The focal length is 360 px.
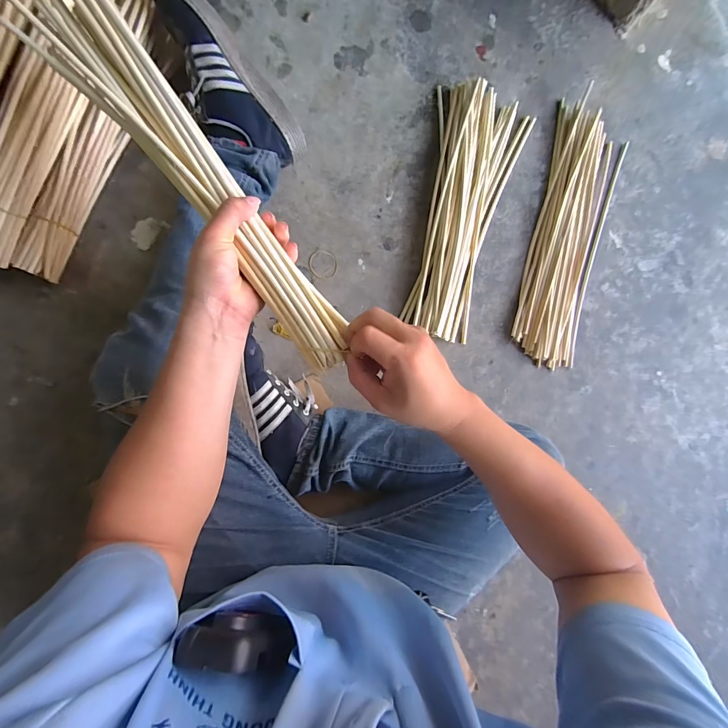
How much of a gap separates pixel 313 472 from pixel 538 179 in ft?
2.138

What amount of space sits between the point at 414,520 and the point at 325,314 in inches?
12.39

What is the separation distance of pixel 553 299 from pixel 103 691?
70.7cm

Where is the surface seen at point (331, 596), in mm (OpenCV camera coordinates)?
(-30, 220, 345)

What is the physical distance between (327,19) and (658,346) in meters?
0.835

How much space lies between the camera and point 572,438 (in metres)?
0.663

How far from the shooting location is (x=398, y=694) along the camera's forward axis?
0.814ft

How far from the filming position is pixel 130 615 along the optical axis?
227 millimetres

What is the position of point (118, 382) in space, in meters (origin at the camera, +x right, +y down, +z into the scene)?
(-0.280, 0.021, 0.415)

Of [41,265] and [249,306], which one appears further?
[41,265]

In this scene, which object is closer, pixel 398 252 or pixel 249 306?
pixel 249 306

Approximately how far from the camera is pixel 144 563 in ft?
0.883

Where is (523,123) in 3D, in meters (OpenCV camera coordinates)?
(0.290, -0.436, 0.661)

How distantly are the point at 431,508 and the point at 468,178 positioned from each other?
0.535 m

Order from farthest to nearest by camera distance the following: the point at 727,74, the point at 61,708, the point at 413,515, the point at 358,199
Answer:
the point at 727,74 → the point at 358,199 → the point at 413,515 → the point at 61,708

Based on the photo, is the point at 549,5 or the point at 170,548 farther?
the point at 549,5

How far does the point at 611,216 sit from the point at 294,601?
80.4cm

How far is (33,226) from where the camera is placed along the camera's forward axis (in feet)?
1.663

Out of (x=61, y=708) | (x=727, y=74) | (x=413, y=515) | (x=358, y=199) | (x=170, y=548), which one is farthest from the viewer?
(x=727, y=74)

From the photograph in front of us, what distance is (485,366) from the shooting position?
0.652 metres

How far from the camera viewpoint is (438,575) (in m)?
0.472

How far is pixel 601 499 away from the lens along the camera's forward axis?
67.7cm

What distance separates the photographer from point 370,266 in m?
0.630
